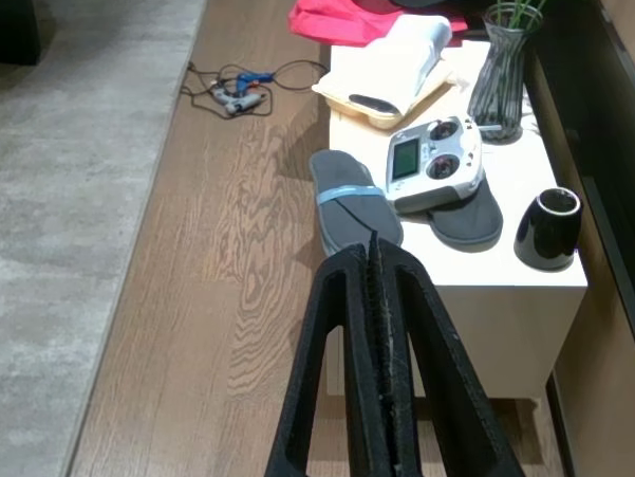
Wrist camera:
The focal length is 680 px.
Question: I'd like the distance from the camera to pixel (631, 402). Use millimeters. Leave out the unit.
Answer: 968

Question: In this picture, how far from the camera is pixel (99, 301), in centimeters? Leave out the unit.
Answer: 148.9

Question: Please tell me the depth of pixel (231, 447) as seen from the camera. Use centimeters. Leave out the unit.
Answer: 123.5

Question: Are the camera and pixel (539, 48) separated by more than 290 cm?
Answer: Nope

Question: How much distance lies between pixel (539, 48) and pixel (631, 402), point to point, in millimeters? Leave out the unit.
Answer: 818

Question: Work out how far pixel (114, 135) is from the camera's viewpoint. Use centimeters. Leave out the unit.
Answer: 192.5

